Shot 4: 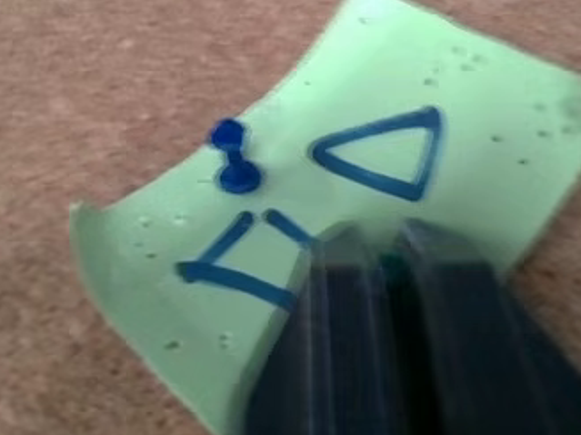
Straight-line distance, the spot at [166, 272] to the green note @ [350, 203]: 3.0 centimetres.
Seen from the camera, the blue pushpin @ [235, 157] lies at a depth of 10.9 centimetres.
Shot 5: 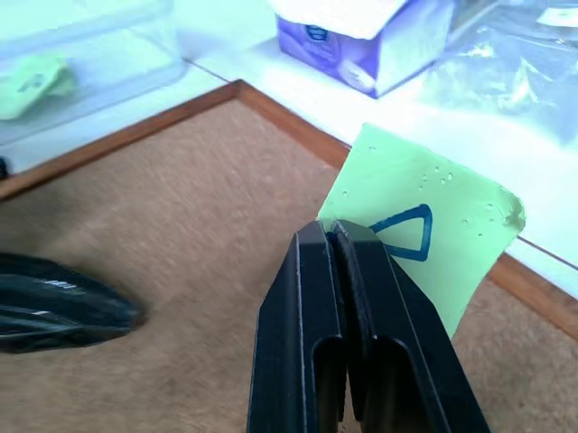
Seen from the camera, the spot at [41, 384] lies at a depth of 13.8 centimetres.
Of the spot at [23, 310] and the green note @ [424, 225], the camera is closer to the green note @ [424, 225].
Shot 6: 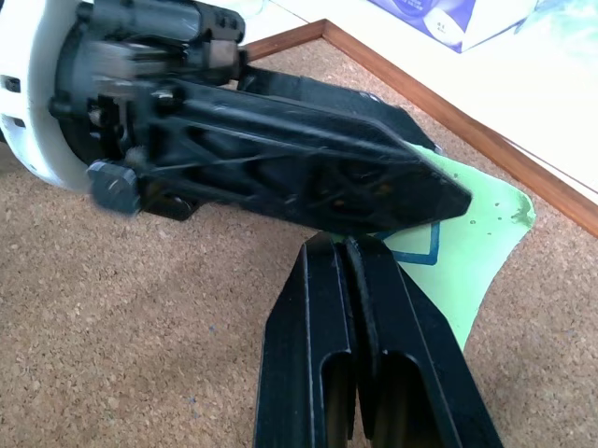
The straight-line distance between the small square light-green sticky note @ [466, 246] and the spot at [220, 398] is 9.7 centimetres.
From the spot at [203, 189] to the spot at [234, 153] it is 1.4 centimetres.
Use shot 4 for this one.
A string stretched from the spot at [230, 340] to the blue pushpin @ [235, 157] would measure 2.8 centimetres.
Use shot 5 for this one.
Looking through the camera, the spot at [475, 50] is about 28.9 centimetres away.
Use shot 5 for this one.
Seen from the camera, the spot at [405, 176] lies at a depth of 10.3 centimetres.
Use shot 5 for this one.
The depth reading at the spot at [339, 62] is 28.3 centimetres.
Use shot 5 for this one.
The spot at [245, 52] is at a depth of 33.7 centimetres.
